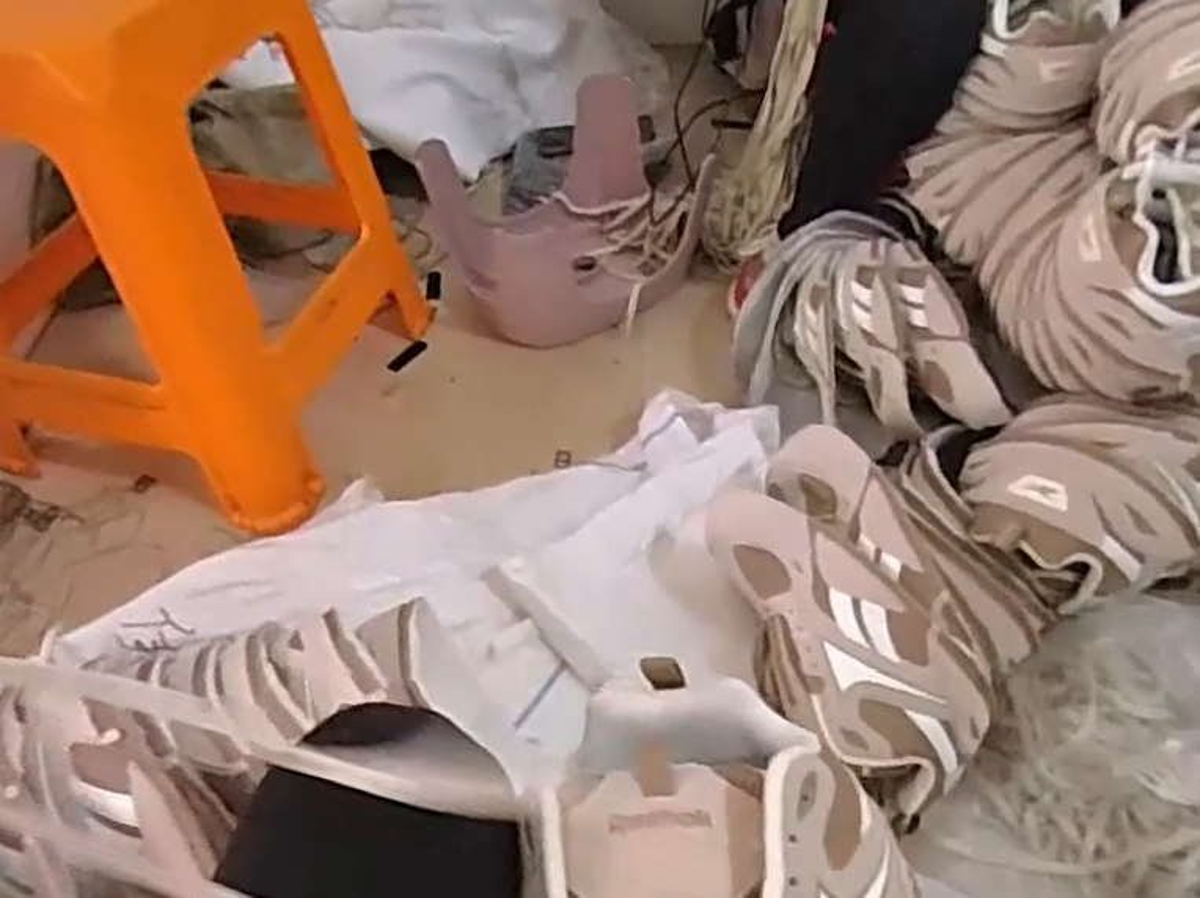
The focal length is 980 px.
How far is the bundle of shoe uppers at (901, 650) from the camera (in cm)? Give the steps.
Edge pixels: (719, 498), (958, 779)
True size ~ 27.8 cm
Apparent size = sqrt((958 - 719)**2 + (779 - 498)**2) = 369 px
Depth = focal length * true size / apparent size = 980 * 27.8 / 369 = 73.8 cm
